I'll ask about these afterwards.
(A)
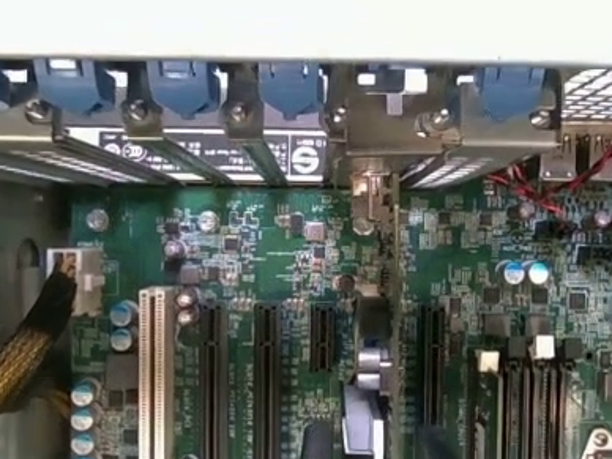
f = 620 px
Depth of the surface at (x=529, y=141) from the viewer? Around 12.6 centimetres.
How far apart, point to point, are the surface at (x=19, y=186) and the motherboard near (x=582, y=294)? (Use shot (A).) Around 20.7 centimetres.
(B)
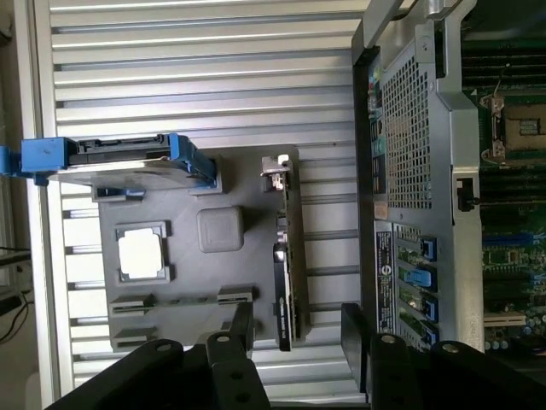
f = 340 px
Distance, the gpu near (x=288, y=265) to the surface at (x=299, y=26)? Around 25.7 centimetres.
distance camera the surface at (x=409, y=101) Around 25.1 centimetres.
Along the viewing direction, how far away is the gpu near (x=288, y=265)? Around 28.7 centimetres.
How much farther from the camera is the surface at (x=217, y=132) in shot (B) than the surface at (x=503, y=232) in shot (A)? 13.3 centimetres.
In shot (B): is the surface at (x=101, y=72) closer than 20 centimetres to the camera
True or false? False.
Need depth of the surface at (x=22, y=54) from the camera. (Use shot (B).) Around 36.3 centimetres.
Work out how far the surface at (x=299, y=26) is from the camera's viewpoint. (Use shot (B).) Around 36.2 centimetres.
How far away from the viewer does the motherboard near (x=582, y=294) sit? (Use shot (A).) Around 23.3 centimetres.
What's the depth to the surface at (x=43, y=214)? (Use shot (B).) Around 36.5 centimetres.
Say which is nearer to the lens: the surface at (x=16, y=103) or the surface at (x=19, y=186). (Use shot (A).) The surface at (x=16, y=103).
